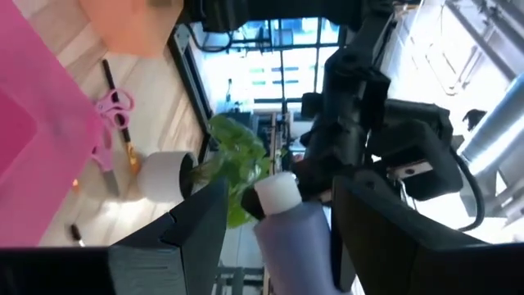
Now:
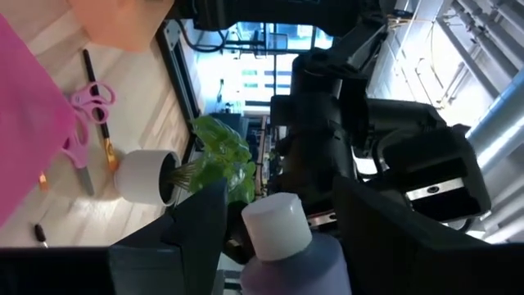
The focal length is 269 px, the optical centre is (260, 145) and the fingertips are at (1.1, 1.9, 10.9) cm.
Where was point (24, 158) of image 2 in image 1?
[60, 164]
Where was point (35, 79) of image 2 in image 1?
[67, 90]
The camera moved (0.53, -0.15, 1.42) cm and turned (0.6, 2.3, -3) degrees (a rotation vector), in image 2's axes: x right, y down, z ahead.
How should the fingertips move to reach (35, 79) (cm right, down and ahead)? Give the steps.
Same point in image 1: (67, 90)
Lens distortion: small
With the camera's turn undone = (67, 90) rotated by (-0.6, -2.3, 3) degrees = (54, 81)
Shift in x = 54 − 35 = 19 px
Pixels from centre = 54 − 260 = -206 px
Depth = (focal length × move right − pixels from centre × move ahead) / shift = (269 × 0.53 − (-206) × 1.42) / 19 = (142.57 − (-292.52)) / 19 = 435.09 / 19 = 22.9 cm
Right of the camera ≈ -19.4 cm
Down from the camera ≈ -5.7 cm
From the fingertips = (right, down, depth) − fingertips = (-19.4, -5.7, 22.9) − (1.1, 1.9, 10.9) = (-20.5, -7.6, 12.0) cm
Is that point where the fingertips would close? no
